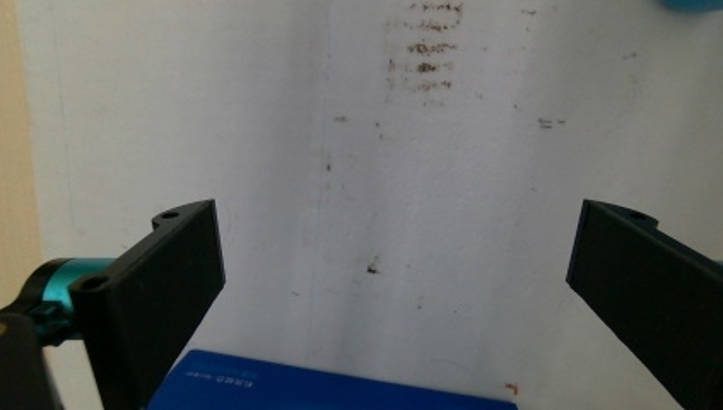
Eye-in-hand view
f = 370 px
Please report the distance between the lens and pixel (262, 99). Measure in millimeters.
236 mm
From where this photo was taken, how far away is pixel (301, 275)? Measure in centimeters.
26.0 cm
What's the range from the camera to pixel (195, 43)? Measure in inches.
9.1 in
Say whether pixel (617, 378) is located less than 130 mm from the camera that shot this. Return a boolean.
False
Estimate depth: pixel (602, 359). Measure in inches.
10.1 in
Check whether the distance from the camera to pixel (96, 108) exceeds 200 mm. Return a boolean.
True
